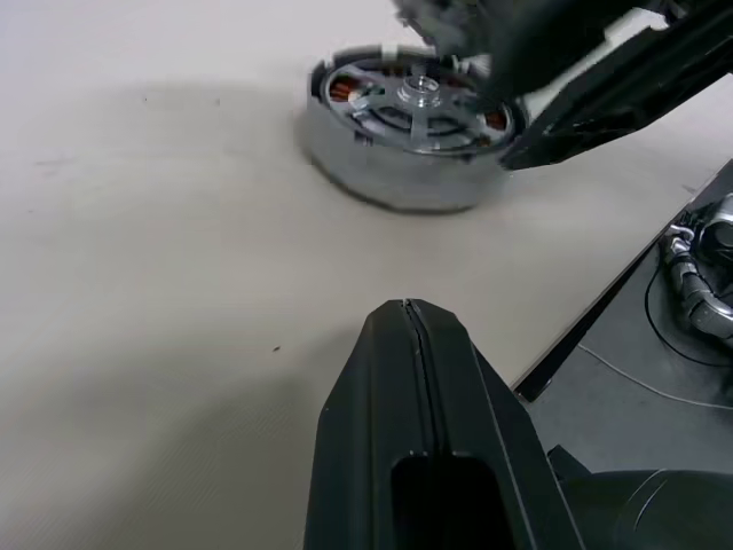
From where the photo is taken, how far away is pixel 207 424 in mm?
107

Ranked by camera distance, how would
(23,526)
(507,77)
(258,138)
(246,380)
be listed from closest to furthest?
(23,526) → (246,380) → (507,77) → (258,138)

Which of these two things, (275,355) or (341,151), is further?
(341,151)

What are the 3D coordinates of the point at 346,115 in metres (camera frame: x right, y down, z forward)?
(-0.008, -0.065, 0.181)

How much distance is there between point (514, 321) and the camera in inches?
5.92

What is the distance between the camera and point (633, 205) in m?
0.21

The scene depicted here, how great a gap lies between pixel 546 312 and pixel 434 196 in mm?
61

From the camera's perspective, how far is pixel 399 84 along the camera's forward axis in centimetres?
19.6

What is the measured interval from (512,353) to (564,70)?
9.8 centimetres

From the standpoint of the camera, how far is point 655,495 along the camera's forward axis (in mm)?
301

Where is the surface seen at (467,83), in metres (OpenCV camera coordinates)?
(0.045, -0.087, 0.202)

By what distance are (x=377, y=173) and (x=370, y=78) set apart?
5.2cm

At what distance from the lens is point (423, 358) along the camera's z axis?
0.07 metres

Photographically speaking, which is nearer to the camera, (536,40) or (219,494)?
(219,494)

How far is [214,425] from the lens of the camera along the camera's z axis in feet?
0.35

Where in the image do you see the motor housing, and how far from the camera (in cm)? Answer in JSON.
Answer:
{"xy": [401, 138], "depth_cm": 17.3}

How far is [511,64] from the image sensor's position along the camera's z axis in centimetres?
15.2
